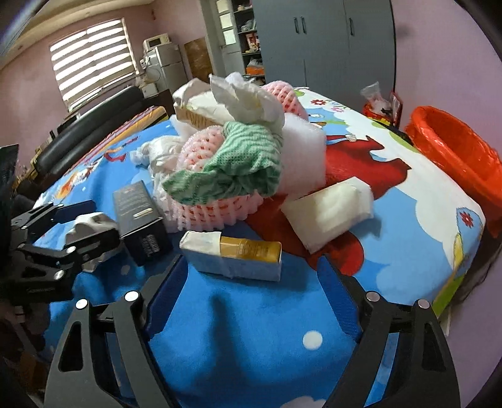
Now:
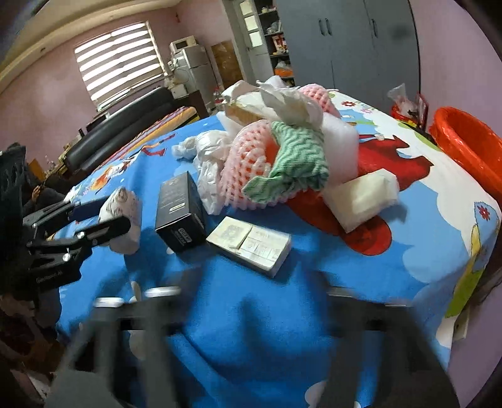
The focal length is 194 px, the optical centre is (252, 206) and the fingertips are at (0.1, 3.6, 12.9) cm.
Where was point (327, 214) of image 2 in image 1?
[289, 231]
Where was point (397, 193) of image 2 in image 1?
[371, 204]
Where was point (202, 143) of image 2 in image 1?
[154, 152]
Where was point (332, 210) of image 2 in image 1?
[294, 227]
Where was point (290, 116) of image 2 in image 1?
[243, 113]
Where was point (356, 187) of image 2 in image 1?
[323, 200]
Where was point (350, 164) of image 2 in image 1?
[315, 169]
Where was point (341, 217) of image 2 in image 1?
[304, 236]
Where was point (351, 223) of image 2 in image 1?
[316, 243]
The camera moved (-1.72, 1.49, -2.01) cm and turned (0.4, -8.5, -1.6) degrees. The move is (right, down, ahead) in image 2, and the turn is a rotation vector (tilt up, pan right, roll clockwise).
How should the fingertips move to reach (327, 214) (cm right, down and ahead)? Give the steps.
Match in image 1: (289, 231)
Lens distortion: small
Without the rotation = (289, 231) rotated by (-0.4, 8.5, 1.6) degrees = (319, 235)
Disparity in y = 235 - 214 = 21 px
Pixels from centre = 235 - 206 = 29 px
Depth = (focal length * move down - pixels from centre * move ahead) / disparity = (194 * 1.49 - 29 * (-2.01)) / 21 = (289.06 - (-58.29)) / 21 = 347.35 / 21 = 16.5 cm
Right of the camera ≈ 6.7 cm
Down from the camera ≈ 0.7 cm
From the fingertips = (right, down, depth) - fingertips = (6.7, 0.7, 16.5) - (0.1, 3.6, 12.9) = (6.6, -2.9, 3.6) cm
If I closed now, would that point be between the fingertips? no
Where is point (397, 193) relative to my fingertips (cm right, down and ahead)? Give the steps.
Match in image 1: (371, 204)
Lens distortion: too large to triangulate
Depth ≈ 13.6 cm
Right of the camera ≈ 12.9 cm
Down from the camera ≈ -1.2 cm
From the fingertips = (right, down, depth) - fingertips = (12.9, -1.2, 13.6) - (0.1, 3.6, 12.9) = (12.8, -4.8, 0.7) cm
If I closed now, would that point be between the fingertips? no
